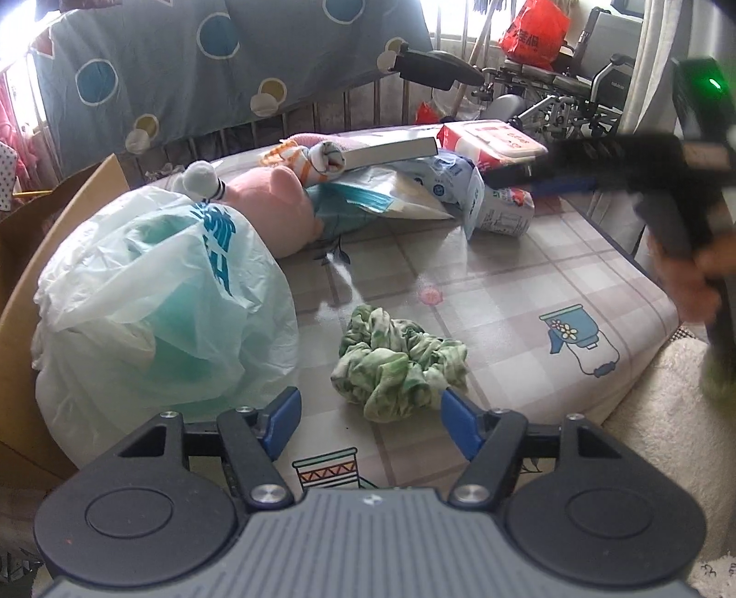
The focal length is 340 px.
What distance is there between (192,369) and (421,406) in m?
0.135

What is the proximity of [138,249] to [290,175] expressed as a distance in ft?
0.404

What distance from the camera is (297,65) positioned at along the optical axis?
1127 mm

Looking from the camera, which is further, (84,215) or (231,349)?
(84,215)

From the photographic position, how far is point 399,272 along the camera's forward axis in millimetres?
296

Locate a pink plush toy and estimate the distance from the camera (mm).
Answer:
[272, 207], 239 mm

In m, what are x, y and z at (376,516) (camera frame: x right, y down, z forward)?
(0.001, 0.037, 0.054)

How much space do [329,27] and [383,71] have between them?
0.334 metres

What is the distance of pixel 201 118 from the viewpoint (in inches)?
45.50

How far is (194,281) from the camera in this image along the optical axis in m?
0.126

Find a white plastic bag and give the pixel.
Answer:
[152,313]

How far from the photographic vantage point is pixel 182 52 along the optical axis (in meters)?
0.906

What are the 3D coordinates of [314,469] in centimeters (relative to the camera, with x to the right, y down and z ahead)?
(-3.2, 9.0, 18.1)

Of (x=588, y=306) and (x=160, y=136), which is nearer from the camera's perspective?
(x=588, y=306)

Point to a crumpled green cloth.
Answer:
(398, 364)

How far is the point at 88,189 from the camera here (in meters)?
0.255

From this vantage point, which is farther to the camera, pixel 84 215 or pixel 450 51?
pixel 450 51

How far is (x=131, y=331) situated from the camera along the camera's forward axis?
11.9cm

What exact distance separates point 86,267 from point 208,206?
7.9 cm

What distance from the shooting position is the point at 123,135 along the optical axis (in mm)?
1043
